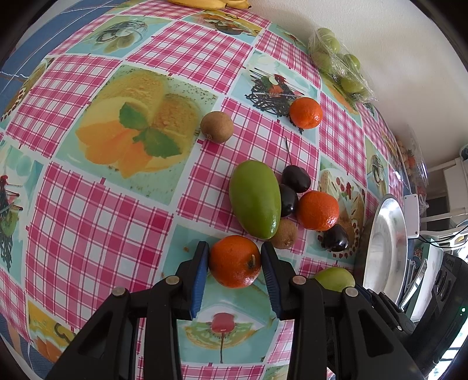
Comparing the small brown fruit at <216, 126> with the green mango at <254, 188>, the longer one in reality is the green mango.
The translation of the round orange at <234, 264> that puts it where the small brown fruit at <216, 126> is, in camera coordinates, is 1.3cm left, 9.5cm up and 2.1cm forward.
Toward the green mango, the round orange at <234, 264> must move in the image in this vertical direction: up.
